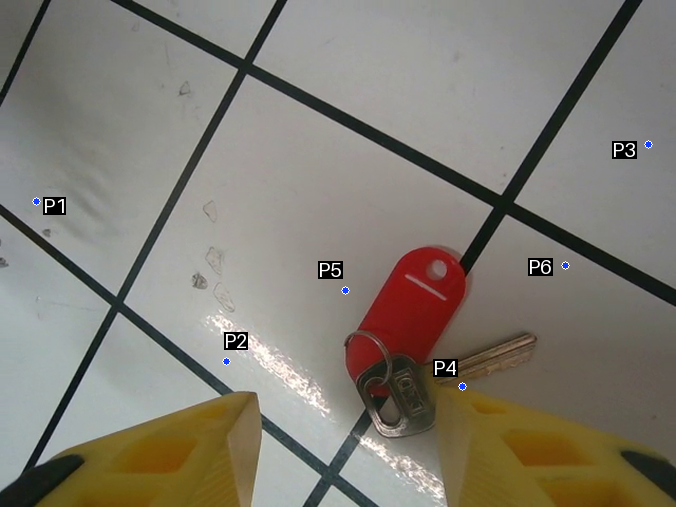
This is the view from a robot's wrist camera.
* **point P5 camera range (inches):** 5.3
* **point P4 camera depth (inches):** 4.9
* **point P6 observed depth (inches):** 4.6
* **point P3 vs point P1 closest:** point P3
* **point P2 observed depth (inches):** 5.7
